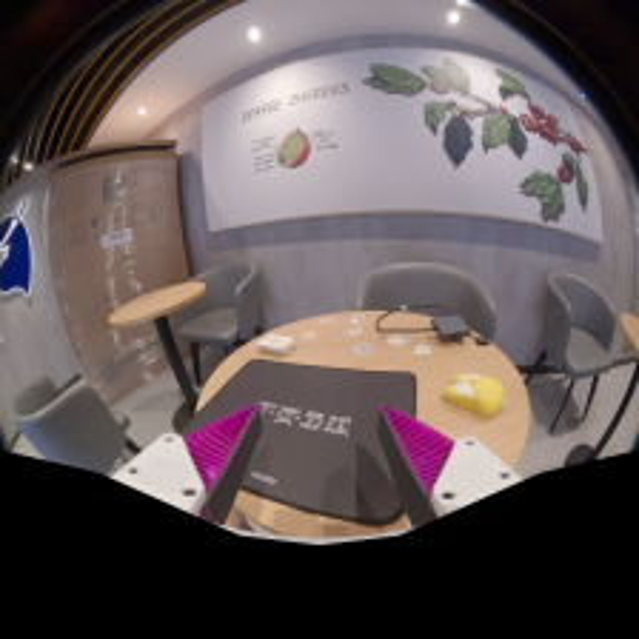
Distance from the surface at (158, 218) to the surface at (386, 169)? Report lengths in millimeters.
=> 1659 mm.
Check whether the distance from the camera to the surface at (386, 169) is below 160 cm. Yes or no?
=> Yes.
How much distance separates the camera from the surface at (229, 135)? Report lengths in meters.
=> 1.298 m.
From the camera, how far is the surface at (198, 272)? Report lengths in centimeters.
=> 200.5 cm.
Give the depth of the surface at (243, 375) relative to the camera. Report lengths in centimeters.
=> 41.4 cm.
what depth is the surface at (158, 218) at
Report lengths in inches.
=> 59.8 in.
